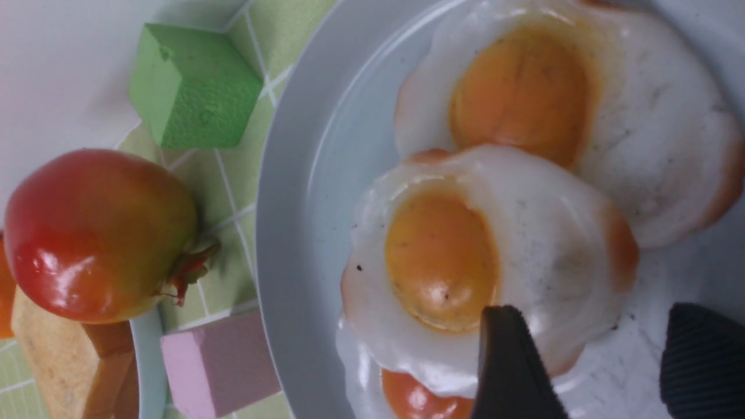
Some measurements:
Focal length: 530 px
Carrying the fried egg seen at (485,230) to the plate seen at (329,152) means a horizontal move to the left in the frame.
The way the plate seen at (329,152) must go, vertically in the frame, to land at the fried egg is down.
